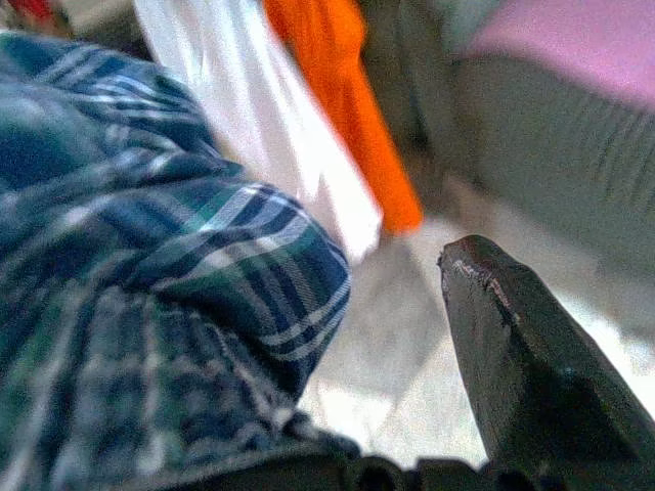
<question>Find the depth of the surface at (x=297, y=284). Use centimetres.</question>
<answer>Around 10.2 centimetres</answer>
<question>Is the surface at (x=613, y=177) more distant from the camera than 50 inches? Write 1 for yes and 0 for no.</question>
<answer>0</answer>
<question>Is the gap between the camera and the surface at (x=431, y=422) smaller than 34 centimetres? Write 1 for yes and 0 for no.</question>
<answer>0</answer>
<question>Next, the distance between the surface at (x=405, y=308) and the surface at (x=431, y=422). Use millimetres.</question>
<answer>Around 220 millimetres</answer>
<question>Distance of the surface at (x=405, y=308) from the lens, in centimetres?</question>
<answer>Around 83.9 centimetres</answer>
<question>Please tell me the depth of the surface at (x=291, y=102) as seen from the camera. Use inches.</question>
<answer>Around 24.3 inches</answer>
